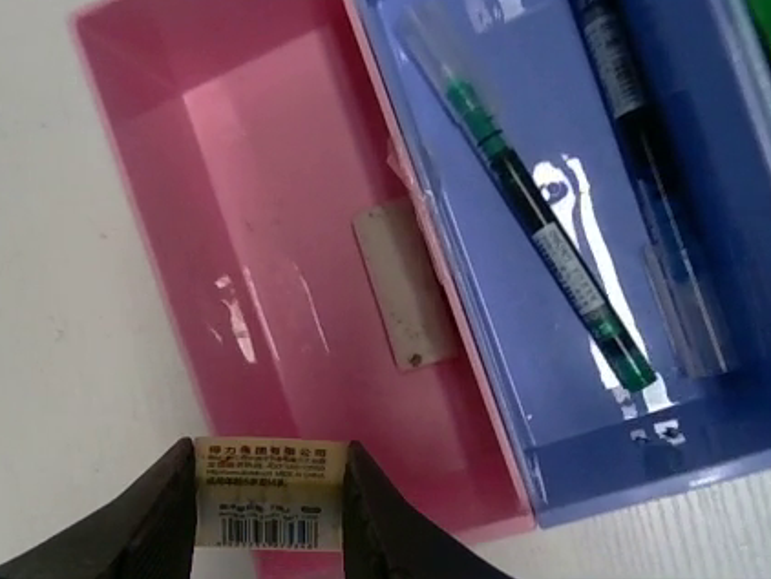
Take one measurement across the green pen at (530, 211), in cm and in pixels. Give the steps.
Real size ~ 14.4 cm
Edges: (412, 8), (636, 392)
Size in the image = sqrt((636 - 412)**2 + (392 - 8)**2) = 445 px
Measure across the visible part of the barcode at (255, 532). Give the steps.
Real size ~ 1.8 cm
Edges: (221, 531), (316, 534)
Size in the image = sqrt((316 - 221)**2 + (534 - 531)**2) = 95 px
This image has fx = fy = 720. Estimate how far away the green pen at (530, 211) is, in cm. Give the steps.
Depth = focal length * real size / size in the image = 720 * 14.4 / 445 = 23.3 cm
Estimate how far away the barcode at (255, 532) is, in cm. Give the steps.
Depth = focal length * real size / size in the image = 720 * 1.8 / 95 = 13.6 cm
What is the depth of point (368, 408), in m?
0.250
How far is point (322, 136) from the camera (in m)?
0.247
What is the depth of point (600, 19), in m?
0.216
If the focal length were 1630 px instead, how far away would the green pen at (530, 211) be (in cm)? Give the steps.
Depth = focal length * real size / size in the image = 1630 * 14.4 / 445 = 52.7 cm
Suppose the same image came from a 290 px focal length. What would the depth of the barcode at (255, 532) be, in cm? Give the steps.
Depth = focal length * real size / size in the image = 290 * 1.8 / 95 = 5.5 cm
